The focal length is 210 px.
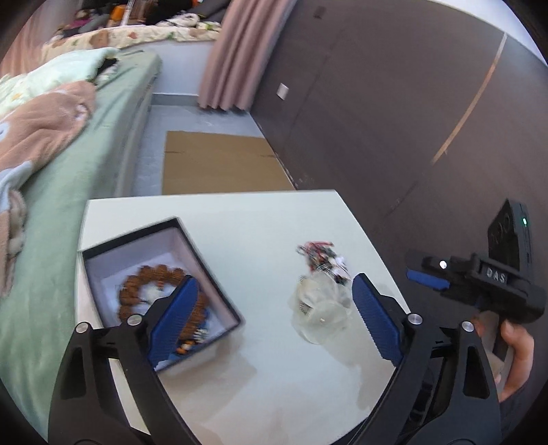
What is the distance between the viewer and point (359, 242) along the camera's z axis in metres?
0.349

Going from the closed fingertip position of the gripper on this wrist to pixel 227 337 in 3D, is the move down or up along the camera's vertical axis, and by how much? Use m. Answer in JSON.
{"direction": "down", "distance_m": 0.084}

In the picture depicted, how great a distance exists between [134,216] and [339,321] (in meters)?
0.291

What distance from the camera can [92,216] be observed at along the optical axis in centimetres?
20.0

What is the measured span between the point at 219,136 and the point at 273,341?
131.2 centimetres

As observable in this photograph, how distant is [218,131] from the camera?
130.8cm

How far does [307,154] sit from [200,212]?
34.90 inches

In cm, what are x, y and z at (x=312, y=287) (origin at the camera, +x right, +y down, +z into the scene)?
(4.7, 8.3, 24.6)

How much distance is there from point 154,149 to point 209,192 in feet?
1.467

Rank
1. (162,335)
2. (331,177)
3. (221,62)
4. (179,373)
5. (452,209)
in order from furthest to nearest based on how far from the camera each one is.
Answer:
1. (221,62)
2. (331,177)
3. (452,209)
4. (179,373)
5. (162,335)

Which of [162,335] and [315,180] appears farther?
[315,180]

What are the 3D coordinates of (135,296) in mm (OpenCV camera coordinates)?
(-130, 72, 157)

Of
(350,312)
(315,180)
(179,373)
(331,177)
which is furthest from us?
(315,180)

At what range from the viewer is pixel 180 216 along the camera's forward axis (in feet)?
0.849

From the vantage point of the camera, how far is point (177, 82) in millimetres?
1238

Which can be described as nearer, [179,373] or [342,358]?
[179,373]

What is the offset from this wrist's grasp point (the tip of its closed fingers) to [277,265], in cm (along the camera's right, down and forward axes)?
(0.5, 2.4, 13.7)

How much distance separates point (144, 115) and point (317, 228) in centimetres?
109.6

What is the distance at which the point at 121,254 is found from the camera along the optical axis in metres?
0.165

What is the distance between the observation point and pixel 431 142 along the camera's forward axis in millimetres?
498

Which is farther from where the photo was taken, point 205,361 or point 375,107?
point 375,107

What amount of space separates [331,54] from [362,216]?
0.826 meters

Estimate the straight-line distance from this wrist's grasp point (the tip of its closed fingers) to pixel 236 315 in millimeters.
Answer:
60

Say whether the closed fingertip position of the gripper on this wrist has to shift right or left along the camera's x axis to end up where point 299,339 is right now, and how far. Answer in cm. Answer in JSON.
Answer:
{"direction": "right", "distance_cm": 2.9}

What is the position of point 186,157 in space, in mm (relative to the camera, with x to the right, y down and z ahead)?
(-466, -330, 1020)

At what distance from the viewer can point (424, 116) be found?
0.502 metres

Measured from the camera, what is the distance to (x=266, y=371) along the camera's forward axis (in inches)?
6.83
